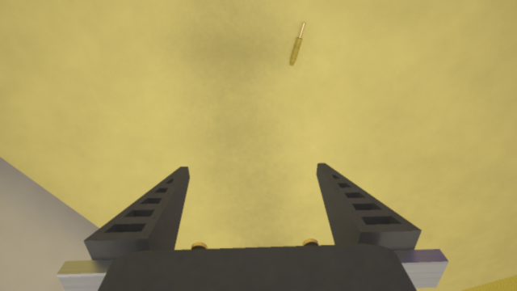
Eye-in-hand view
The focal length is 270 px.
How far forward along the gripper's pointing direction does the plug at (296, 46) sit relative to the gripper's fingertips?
222mm
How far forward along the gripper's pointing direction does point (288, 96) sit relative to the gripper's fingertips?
234mm
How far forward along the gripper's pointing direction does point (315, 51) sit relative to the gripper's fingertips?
230mm
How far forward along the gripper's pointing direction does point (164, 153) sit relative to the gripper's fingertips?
242mm
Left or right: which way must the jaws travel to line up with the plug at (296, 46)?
right
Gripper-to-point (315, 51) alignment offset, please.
right by 81mm, up by 20mm
